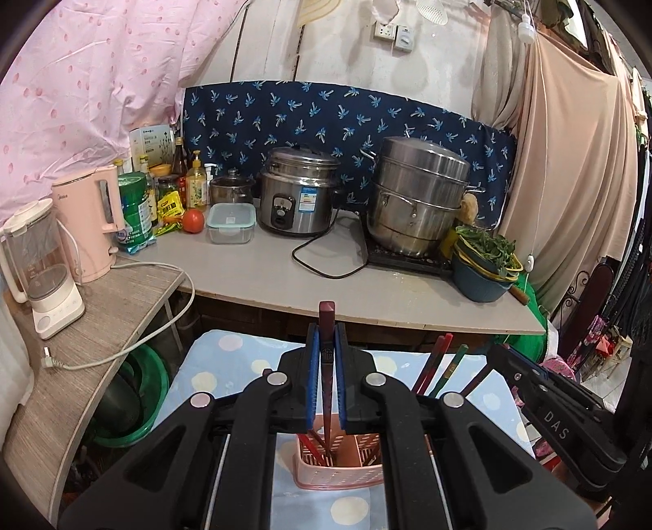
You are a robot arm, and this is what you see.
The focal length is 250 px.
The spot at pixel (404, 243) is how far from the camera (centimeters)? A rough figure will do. approximately 69cm
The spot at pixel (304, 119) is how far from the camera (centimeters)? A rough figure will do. approximately 84cm
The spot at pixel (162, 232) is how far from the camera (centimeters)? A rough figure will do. approximately 67cm
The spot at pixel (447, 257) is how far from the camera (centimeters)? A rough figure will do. approximately 76cm
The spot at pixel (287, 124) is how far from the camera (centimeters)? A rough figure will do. approximately 86cm
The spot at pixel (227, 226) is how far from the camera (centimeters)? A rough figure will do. approximately 65cm
